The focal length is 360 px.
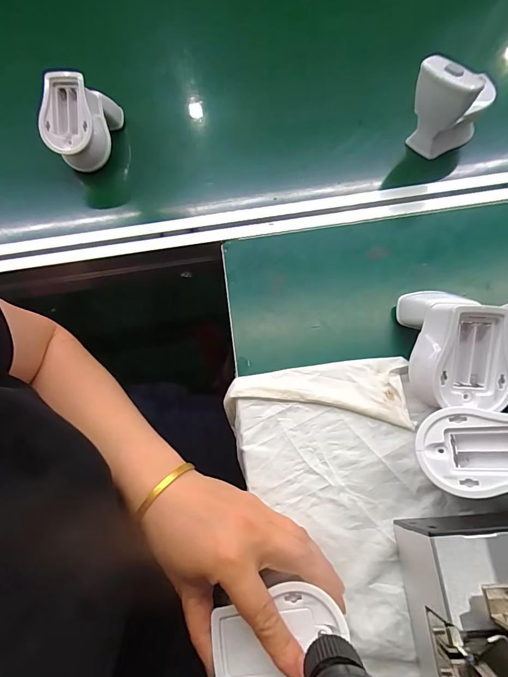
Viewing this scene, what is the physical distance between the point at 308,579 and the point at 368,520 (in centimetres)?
8.5

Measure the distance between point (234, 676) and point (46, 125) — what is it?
21.69 inches

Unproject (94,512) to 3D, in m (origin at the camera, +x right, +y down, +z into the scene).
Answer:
(-0.100, 0.110, 0.225)

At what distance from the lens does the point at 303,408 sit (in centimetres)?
33.8

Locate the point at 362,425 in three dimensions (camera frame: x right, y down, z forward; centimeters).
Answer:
(10.0, 8.0, 32.9)

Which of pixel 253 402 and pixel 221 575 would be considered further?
pixel 253 402

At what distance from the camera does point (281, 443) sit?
328 millimetres

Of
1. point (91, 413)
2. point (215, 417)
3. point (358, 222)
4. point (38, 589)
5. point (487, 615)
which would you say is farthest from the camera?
point (215, 417)

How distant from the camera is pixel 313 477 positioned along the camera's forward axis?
0.315 metres

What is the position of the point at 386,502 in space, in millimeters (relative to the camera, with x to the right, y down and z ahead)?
(113, 140, 306)

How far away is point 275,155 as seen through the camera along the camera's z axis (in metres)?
0.870

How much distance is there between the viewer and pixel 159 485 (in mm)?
269

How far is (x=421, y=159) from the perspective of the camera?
17.73 inches

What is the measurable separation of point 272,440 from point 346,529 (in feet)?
0.309

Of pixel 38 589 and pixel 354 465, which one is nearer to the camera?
pixel 38 589

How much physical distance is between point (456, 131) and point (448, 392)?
0.332 metres

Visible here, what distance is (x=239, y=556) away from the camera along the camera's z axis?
0.229 m

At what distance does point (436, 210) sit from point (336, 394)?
25.2 centimetres

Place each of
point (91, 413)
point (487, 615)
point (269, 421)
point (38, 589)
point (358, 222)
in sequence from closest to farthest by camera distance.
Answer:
1. point (38, 589)
2. point (487, 615)
3. point (91, 413)
4. point (269, 421)
5. point (358, 222)

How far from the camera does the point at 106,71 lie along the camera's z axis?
0.675 meters

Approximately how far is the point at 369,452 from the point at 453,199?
0.306 m

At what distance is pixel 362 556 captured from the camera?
0.291 metres

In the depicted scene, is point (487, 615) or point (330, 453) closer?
point (487, 615)
